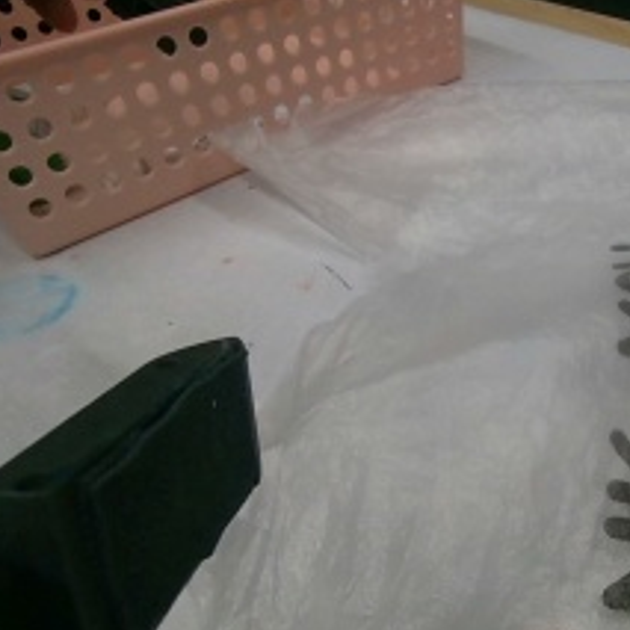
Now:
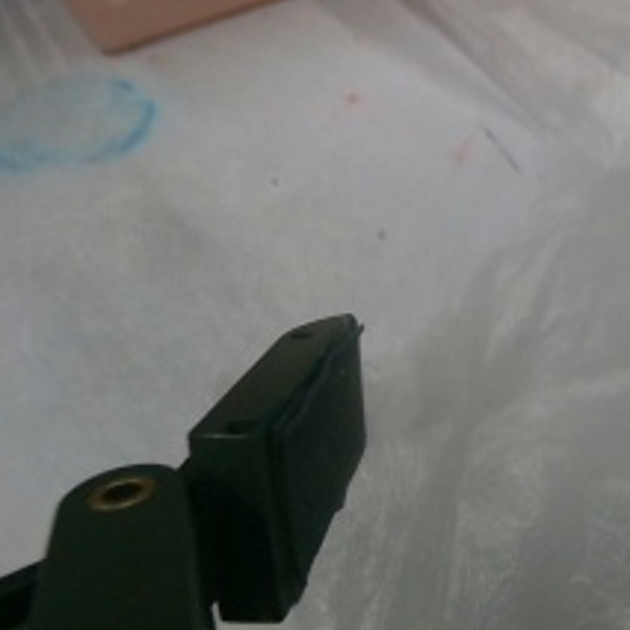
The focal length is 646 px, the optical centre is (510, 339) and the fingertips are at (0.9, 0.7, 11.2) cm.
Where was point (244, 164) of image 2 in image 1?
[146, 315]
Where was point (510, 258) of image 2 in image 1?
[323, 330]
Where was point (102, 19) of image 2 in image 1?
[33, 234]
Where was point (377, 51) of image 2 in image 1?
[246, 227]
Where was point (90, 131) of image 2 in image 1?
[25, 312]
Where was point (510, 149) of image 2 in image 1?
[343, 275]
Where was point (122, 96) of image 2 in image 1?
[50, 284]
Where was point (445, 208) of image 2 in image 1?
[295, 320]
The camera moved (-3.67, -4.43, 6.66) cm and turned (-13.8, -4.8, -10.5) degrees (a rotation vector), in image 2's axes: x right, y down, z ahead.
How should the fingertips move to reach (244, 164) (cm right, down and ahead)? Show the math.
Same point in image 1: (146, 315)
Lens distortion: small
Corrected for the turn = (146, 315) rotated by (13.8, 4.8, 10.5) degrees = (223, 97)
Disparity in y = 97 − 164 = -67 px
Pixels from centre = 97 − 339 = -242 px
Depth = (focal length × move down − pixels from centre × move ahead) / disparity = (646 × (-4.43) − (-242) × 6.66) / (-67) = (-2861.78 − (-1611.72)) / (-67) = -1250.06 / (-67) = 18.7 cm
Right of the camera = (x − centre x) × depth / focal length = (244 − 510) × 18.7 / 646 = -7.7 cm
Down from the camera = (y − centre y) × depth / focal length = (164 − 339) × 18.7 / 646 = -5.1 cm
From the fingertips = (right, down, depth) − fingertips = (-7.7, -5.1, 18.7) − (0.9, 0.7, 11.2) = (-8.6, -5.8, 7.5) cm
Between the fingers? no
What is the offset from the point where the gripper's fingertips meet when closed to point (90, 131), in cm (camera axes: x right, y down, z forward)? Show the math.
Same point in image 1: (25, 312)
Lens distortion: small
Corrected for the turn = (25, 312) rotated by (13.8, 4.8, 10.5) degrees = (108, 74)
Disparity in y = 74 − 131 = -57 px
Pixels from centre = 74 − 339 = -265 px
Depth = (focal length × move down − pixels from centre × move ahead) / disparity = (646 × (-4.43) − (-265) × 6.66) / (-57) = (-2861.78 − (-1764.9)) / (-57) = -1096.88 / (-57) = 19.2 cm
Right of the camera ≈ -12.6 cm
Down from the camera ≈ -6.3 cm
From the fingertips = (right, down, depth) − fingertips = (-12.6, -6.3, 19.2) − (0.9, 0.7, 11.2) = (-13.5, -7.0, 8.0) cm
Between the fingers? no
